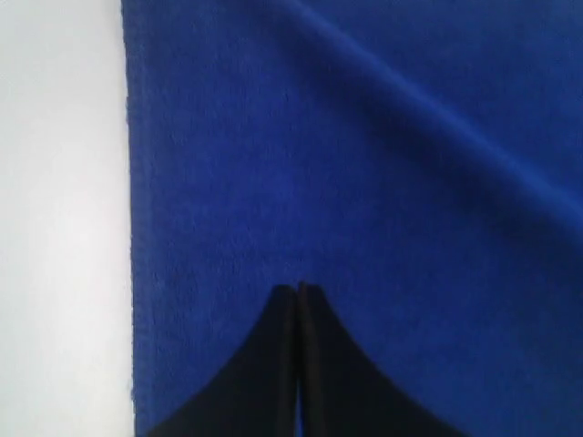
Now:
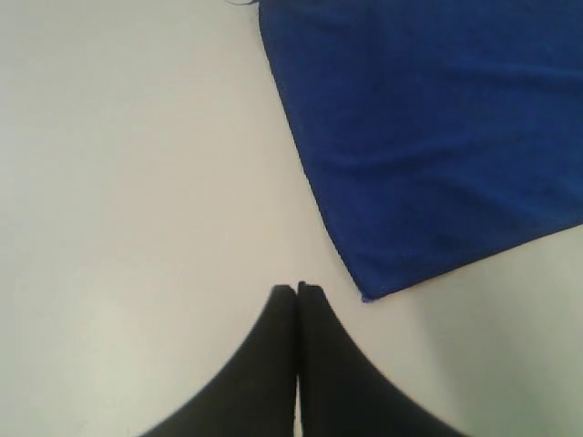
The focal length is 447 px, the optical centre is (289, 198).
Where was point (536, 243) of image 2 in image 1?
out of view
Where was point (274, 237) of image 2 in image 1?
out of view
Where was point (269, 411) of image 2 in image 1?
on the gripper
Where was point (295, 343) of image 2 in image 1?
on the gripper
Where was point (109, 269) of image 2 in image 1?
out of view
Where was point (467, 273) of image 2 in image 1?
out of view
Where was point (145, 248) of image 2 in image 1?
out of view
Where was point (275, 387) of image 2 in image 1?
on the gripper
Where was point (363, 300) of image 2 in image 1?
out of view
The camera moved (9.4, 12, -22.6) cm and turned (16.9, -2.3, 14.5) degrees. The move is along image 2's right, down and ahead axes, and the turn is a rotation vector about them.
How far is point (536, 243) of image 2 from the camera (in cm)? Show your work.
In image 1: out of view, so can't triangulate
Depth ≈ 35.5 cm
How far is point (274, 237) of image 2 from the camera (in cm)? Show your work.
In image 1: out of view, so can't triangulate
Depth ≈ 35.5 cm
